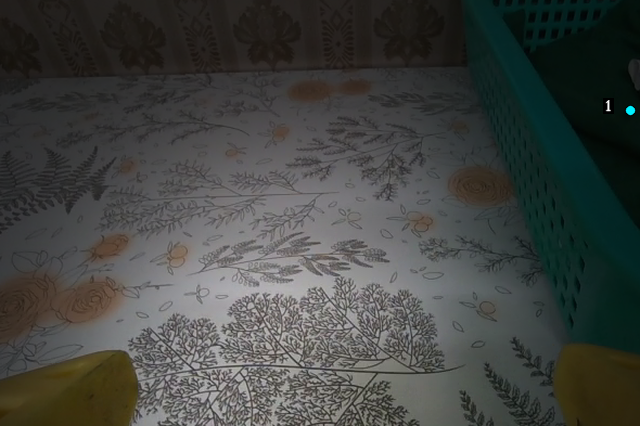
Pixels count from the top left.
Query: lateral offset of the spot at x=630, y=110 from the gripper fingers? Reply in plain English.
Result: That's 17.0cm right.
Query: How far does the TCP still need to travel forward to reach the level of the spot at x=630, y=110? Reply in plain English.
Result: 17.5cm in the pointing direction.
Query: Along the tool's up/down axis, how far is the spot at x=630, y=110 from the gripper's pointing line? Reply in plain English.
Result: 1.9cm up relative to the gripper axis.
